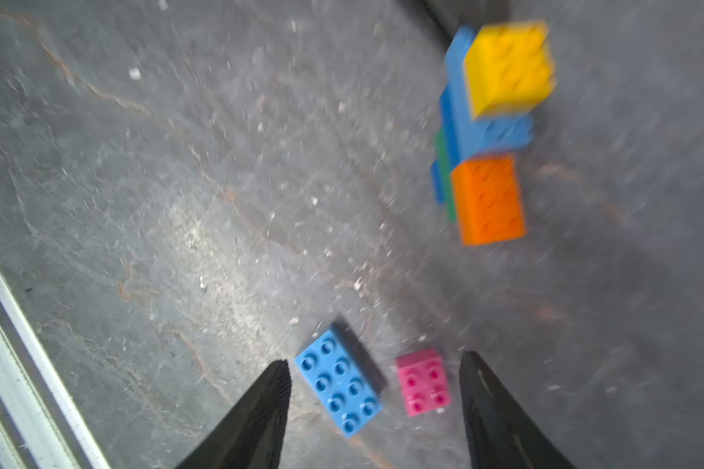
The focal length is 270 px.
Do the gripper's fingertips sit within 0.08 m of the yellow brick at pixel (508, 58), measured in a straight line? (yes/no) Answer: No.
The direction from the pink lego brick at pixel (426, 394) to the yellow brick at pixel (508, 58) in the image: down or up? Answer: Up.
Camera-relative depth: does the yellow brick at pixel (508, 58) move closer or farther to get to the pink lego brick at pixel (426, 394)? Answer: Farther.
